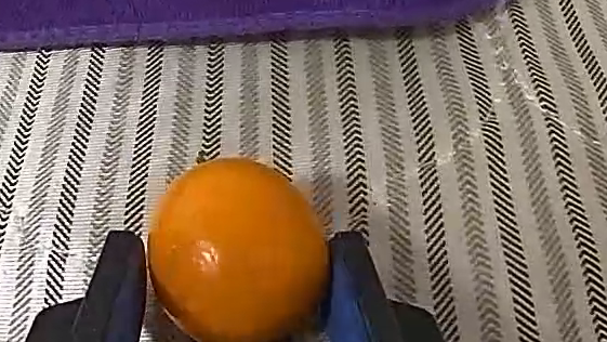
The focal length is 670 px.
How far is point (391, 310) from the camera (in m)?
0.090
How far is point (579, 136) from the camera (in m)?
0.137
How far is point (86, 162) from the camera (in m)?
0.151
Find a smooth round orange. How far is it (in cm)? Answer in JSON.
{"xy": [232, 242], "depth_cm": 10.5}
